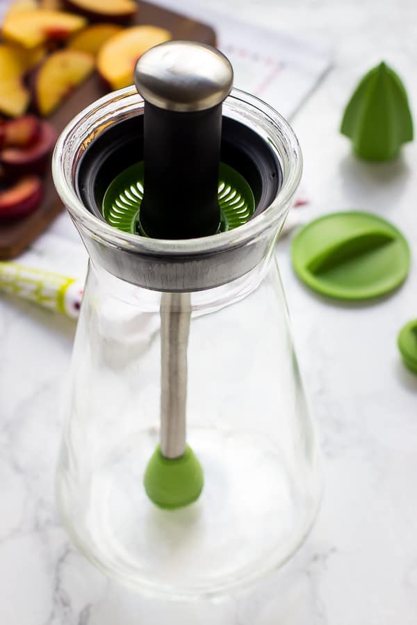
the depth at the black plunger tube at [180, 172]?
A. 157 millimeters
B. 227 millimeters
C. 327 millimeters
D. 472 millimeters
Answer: D
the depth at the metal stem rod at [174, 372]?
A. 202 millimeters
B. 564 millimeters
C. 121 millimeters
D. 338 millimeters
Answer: B
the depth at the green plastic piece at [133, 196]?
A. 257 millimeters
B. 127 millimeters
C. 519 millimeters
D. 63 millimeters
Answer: C
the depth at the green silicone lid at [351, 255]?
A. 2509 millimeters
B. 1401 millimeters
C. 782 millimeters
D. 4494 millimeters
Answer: C
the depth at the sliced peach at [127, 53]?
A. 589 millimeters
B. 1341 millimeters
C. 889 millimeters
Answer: C
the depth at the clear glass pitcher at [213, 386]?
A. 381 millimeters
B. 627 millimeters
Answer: B
